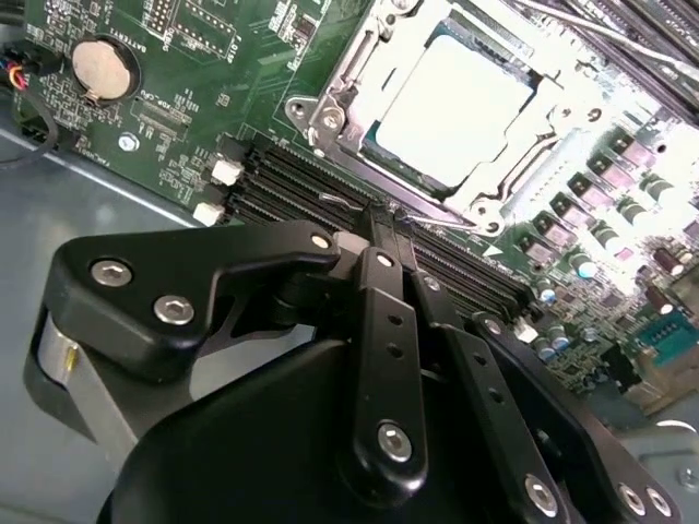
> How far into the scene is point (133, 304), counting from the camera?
Relative to the camera, point (133, 304) sits at a depth of 0.069 m.
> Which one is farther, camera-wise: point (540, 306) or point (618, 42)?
When point (540, 306) and point (618, 42) are compared by camera distance, the farther is point (540, 306).
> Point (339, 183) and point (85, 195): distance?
Point (339, 183) and point (85, 195) are 0.098 m apart.
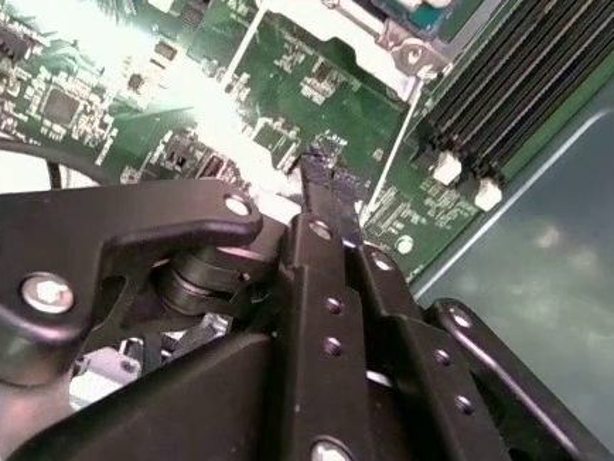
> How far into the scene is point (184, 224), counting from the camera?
Relative to the camera, point (184, 224) sits at a depth of 0.099 m.
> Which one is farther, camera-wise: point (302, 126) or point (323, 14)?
When point (302, 126) and point (323, 14) are compared by camera distance, the farther is point (302, 126).
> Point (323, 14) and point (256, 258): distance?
Point (323, 14) and point (256, 258) are 0.104 m apart.
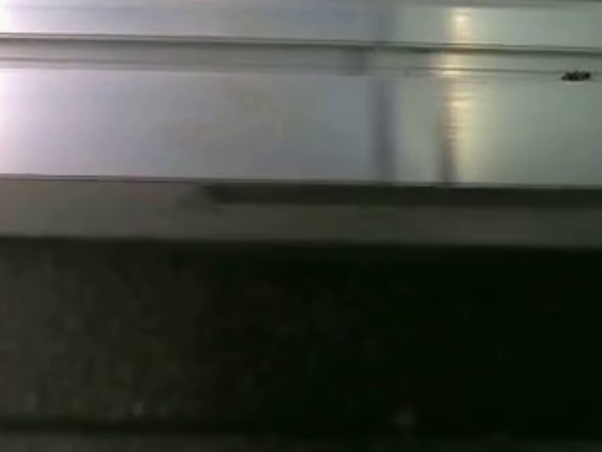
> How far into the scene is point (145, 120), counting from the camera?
Relative to the camera, point (145, 120) sits at a depth of 0.204 m.
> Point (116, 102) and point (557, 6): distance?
Point (116, 102) and point (557, 6) are 0.132 m apart.
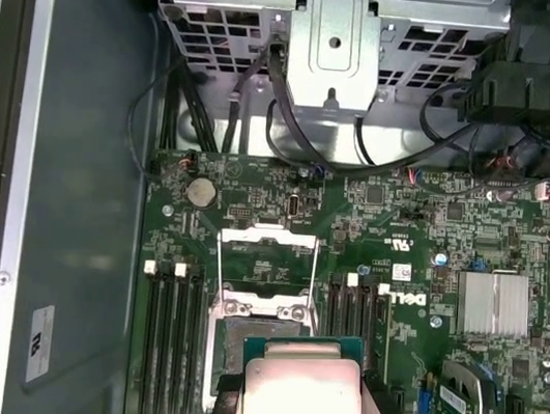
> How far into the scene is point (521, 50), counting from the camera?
Relative to the camera, point (521, 50) sits at a depth of 0.227 m.
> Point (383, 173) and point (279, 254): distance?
Point (383, 173) and point (279, 254) are 0.095 m apart.
